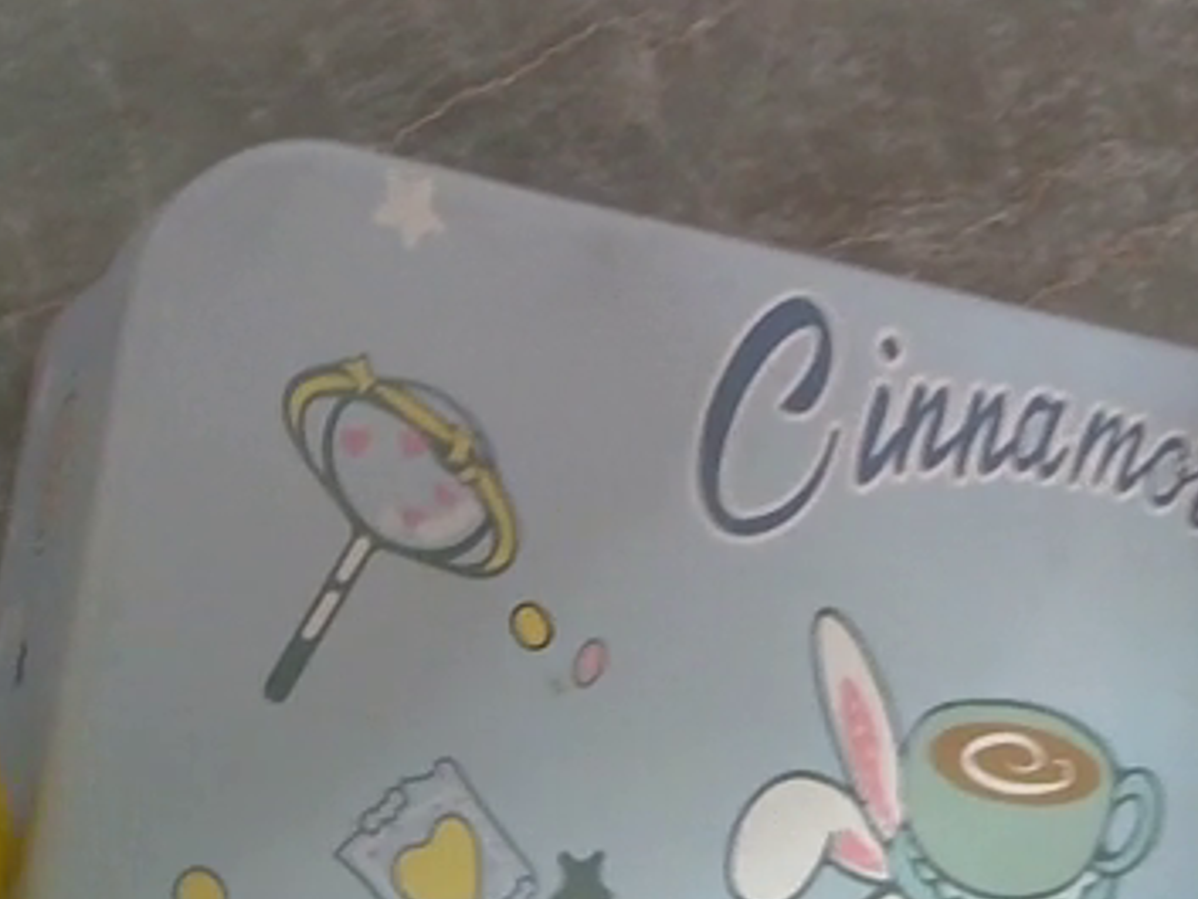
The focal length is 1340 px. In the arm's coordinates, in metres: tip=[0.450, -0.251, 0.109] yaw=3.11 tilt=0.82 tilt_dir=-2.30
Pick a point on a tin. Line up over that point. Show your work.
Tin: pixel (704, 734)
Going straight down, the gripper lands at: (546, 754)
Error right in the picture ≈ 0.016 m
Error up in the picture ≈ 0.000 m
Picture right, in the arm's axes = (cos(yaw), sin(yaw)) = (cos(3.11), sin(3.11)) = (-1.000, 0.032)
Picture up, in the arm's axes = (-sin(yaw), cos(yaw)) = (-0.032, -1.000)
Move = error right × picture right + error up × picture up = 0.016 × (-1.000, 0.032) + 0.000 × (-0.032, -1.000) = (-0.016, 0.001) m
Target = tip + move = (0.450, -0.251) + (-0.016, 0.001) = (0.434, -0.250) m
Distance to move = √((-0.016)² + 0.001²) = 0.016 m
Lined up before moving (within 0.02 m)? 0.016 < 0.02, so yes
